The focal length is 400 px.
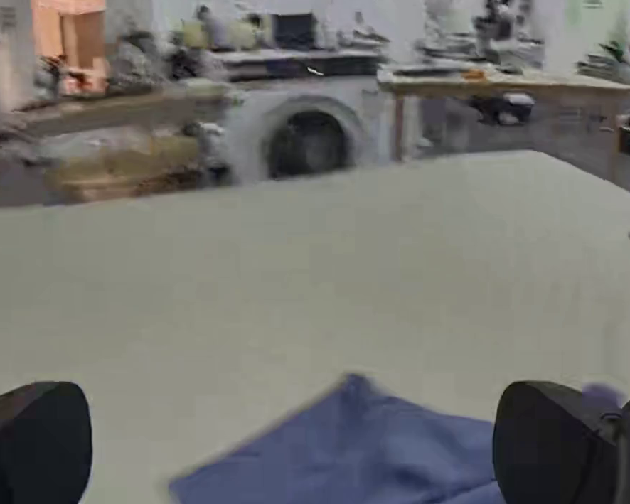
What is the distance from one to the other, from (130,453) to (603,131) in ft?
17.003

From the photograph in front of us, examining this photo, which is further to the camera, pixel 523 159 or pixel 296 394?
pixel 523 159

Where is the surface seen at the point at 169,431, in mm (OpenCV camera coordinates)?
(-145, 191, 380)

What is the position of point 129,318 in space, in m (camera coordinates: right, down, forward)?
(-0.268, 0.104, 0.548)

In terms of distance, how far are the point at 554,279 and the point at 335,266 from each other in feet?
1.175

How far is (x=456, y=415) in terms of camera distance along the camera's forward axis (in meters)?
0.390

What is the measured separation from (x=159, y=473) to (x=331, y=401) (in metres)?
0.190

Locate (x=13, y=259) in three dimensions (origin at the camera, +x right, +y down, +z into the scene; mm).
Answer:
(-619, 38, 689)

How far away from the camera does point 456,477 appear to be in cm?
32.6

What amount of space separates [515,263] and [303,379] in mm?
411

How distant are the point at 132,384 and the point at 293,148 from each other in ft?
3.864

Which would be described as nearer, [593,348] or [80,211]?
[593,348]

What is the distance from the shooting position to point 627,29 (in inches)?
133.31

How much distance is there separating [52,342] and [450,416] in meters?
0.513

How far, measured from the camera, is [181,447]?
1.198 feet

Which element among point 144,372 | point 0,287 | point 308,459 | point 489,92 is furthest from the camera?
point 489,92

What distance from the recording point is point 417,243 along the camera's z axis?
726mm

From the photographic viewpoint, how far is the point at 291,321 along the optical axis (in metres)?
0.546

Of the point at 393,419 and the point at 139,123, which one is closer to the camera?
the point at 393,419

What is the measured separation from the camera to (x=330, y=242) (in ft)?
2.449

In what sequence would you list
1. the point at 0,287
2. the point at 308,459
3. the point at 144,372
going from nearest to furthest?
the point at 308,459 → the point at 144,372 → the point at 0,287

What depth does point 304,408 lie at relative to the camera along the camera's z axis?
413mm

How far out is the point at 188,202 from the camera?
985mm
